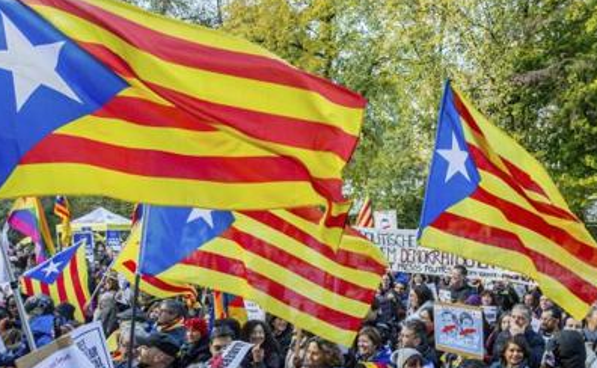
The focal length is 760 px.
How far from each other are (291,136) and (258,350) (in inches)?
131

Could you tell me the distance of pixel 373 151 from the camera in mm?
28339

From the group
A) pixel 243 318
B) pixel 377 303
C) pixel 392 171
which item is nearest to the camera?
pixel 243 318

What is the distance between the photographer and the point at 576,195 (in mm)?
25676

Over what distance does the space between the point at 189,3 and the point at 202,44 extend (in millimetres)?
31282

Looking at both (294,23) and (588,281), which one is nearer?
(588,281)

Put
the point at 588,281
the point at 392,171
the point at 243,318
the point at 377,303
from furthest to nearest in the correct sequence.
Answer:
the point at 392,171
the point at 377,303
the point at 243,318
the point at 588,281

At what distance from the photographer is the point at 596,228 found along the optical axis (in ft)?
92.2

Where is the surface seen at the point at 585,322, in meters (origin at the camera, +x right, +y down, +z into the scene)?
(4.12, 1.98, 10.64)

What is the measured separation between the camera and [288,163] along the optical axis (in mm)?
4607

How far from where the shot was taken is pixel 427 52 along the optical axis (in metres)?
24.4

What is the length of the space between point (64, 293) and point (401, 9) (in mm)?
17770

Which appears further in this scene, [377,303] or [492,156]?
[377,303]

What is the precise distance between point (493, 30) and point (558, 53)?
3.76 meters

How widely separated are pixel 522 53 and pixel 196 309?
1702 centimetres

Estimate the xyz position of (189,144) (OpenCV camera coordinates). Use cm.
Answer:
(-60, -22, 427)

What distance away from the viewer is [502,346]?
286 inches

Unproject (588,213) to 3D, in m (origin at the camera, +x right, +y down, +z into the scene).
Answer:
(10.95, 1.10, 28.05)

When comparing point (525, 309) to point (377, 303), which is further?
point (377, 303)

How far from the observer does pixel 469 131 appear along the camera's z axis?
6083 millimetres

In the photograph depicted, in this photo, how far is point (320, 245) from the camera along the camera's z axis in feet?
19.8

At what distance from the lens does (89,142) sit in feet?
13.0

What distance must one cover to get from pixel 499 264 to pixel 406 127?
65.7 ft
